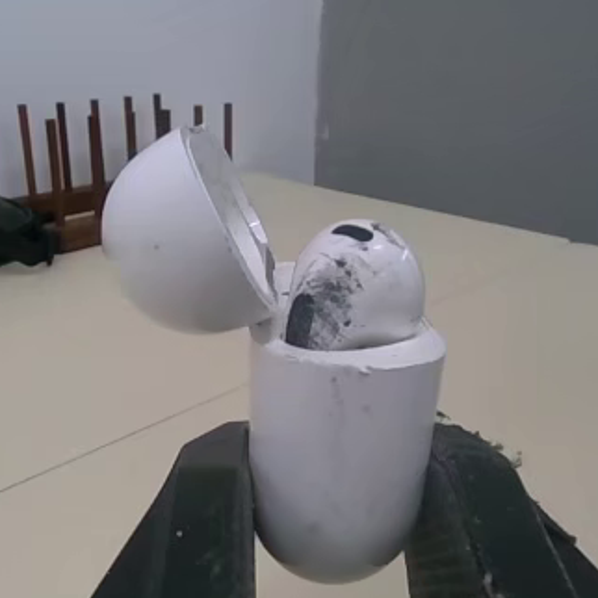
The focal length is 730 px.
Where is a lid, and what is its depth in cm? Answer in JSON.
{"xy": [184, 242], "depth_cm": 6.9}
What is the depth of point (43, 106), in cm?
65.4
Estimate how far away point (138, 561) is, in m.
0.067
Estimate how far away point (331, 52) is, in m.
0.838
